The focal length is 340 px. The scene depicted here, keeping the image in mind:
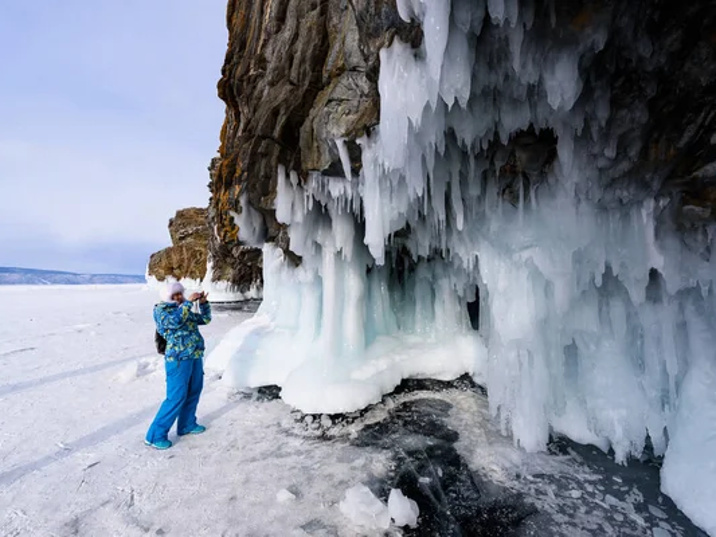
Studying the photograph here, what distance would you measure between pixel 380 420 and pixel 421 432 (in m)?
0.72

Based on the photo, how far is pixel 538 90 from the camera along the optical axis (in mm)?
3795

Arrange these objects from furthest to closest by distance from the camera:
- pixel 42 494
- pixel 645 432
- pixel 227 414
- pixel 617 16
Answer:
pixel 227 414
pixel 645 432
pixel 42 494
pixel 617 16

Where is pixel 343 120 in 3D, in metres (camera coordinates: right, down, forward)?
(-0.21, -2.16, 4.89)

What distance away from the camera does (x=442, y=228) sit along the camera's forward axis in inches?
242

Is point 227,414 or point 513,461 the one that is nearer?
point 513,461

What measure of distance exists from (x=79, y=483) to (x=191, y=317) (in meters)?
2.13

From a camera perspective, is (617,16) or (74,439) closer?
(617,16)

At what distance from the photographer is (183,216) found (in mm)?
35512

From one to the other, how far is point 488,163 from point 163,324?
5.17 metres

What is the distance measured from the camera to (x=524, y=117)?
4.06 m

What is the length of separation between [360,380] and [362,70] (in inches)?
204

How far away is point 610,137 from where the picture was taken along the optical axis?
3.83 m

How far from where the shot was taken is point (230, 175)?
37.2ft

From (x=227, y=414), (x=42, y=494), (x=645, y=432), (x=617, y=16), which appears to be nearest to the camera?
(x=617, y=16)

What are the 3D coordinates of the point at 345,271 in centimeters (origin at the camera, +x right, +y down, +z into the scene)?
(-26, 8, 735)

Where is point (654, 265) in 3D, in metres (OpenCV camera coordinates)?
(3.70, -0.04, 4.10)

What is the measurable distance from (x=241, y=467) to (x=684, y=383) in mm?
5669

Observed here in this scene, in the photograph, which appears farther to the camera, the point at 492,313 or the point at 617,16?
the point at 492,313

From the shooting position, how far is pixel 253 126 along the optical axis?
687 centimetres

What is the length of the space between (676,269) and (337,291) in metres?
5.41

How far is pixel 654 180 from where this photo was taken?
12.8ft

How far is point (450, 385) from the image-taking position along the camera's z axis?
700 cm
